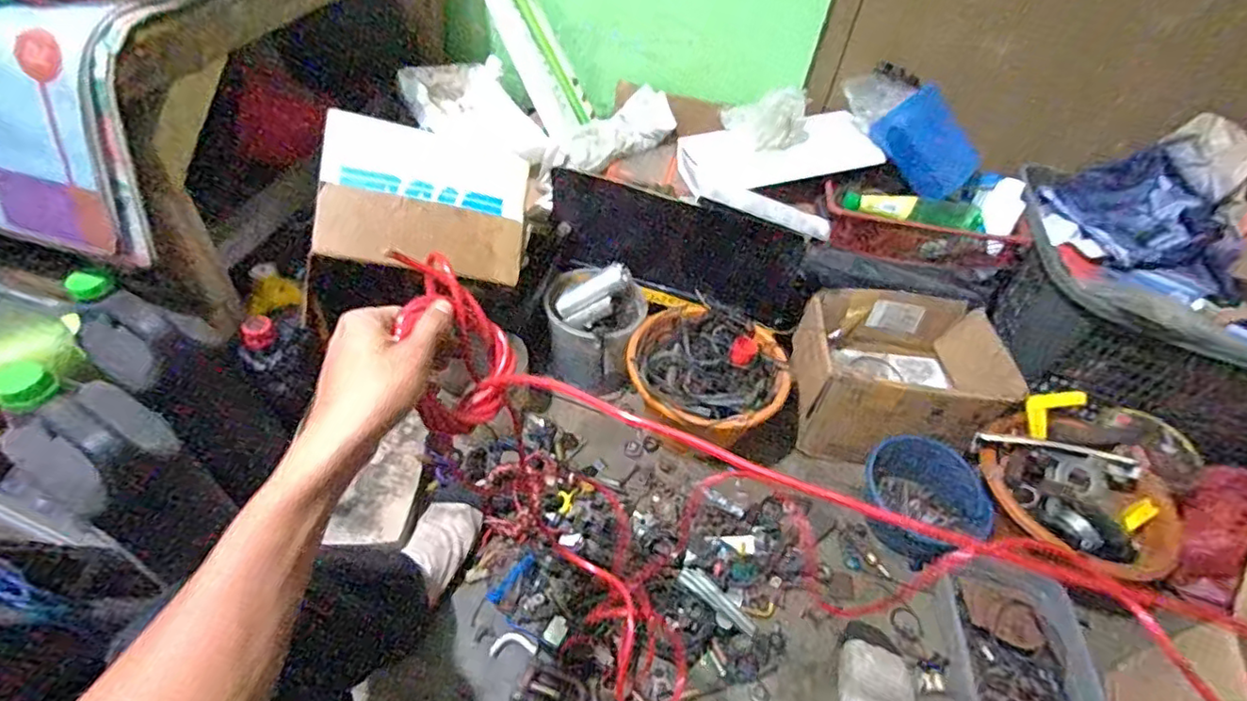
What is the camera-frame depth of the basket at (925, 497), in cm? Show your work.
Edges: (913, 435), (913, 568)
Real span across the view ~ 20.6 cm
Apparent span = 568 - 435 = 133 px
Focal length ~ 600 px
Distance from the camera = focal length * real span / apparent span = 600 * 20.6 / 133 = 92.9 cm
